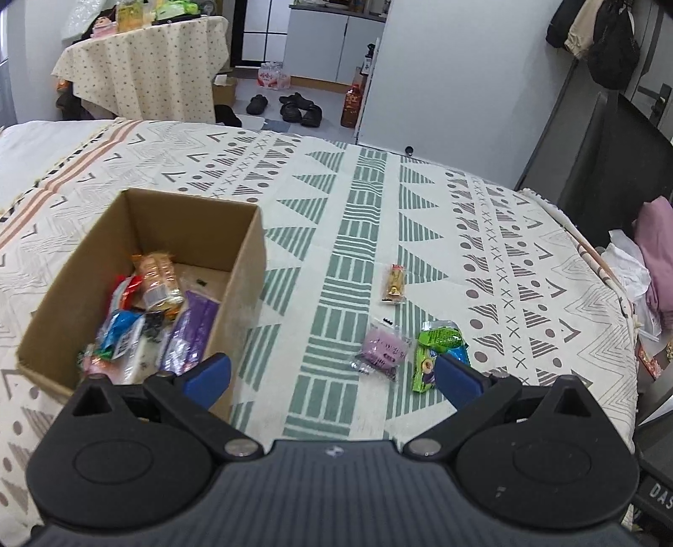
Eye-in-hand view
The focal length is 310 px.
distance from the point at (250, 284) to the point at (162, 39)?
A. 159.6 cm
B. 79.8 cm

B.

The point at (162, 39) and the point at (313, 257): which is further from the camera?
A. the point at (313, 257)
B. the point at (162, 39)

B.

What's the range from the camera to the point at (250, 284)?
A. 14.5 cm
B. 25.1 cm

B.

How far back from the lens is the point at (523, 54)?
A. 66.8 cm
B. 93.9 cm

B.

Find the distance between the point at (238, 182) and the camera.
A. 30.8 cm
B. 46.0 cm

B.

Camera distance of the point at (223, 272)?
A. 31.2 cm
B. 57.8 cm
C. 16.9 cm
D. 107.1 cm

A.

What distance is there between the point at (238, 182) and the point at (223, 272)?
A. 21.0 cm
B. 14.8 cm
C. 10.5 cm
D. 7.4 cm

A.

Estimate the camera's range to the point at (109, 419).
A. 3.9 cm
B. 5.7 cm

B.

